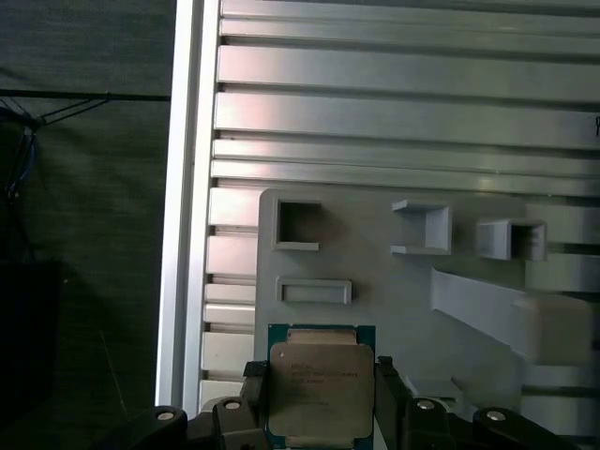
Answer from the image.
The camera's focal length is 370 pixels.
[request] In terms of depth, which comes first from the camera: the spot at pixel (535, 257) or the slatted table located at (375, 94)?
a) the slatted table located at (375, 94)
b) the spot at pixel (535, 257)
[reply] b)
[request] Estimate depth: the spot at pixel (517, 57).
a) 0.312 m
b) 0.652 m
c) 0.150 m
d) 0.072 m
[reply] a)
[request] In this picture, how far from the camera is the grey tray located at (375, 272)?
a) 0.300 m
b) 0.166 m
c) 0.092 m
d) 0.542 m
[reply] a)
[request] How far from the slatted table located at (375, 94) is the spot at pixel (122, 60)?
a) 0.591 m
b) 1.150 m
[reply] b)
